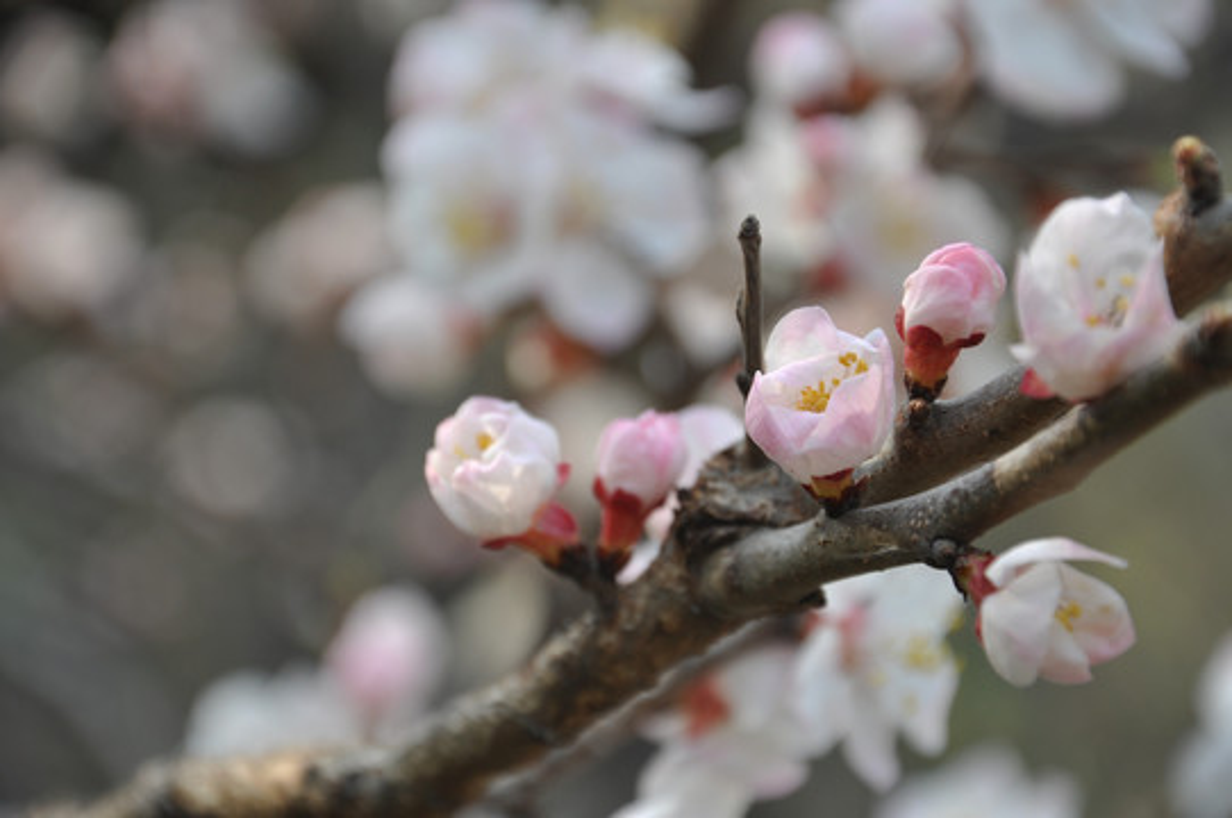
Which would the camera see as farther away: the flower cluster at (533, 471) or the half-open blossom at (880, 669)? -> the half-open blossom
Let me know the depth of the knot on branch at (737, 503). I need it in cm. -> about 17.5 centimetres
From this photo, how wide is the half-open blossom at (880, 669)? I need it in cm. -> about 1.7 centimetres
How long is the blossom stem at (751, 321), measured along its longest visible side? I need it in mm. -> about 21 millimetres
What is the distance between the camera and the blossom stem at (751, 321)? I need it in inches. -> about 6.6 inches
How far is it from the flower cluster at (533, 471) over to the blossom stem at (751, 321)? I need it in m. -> about 0.026 metres
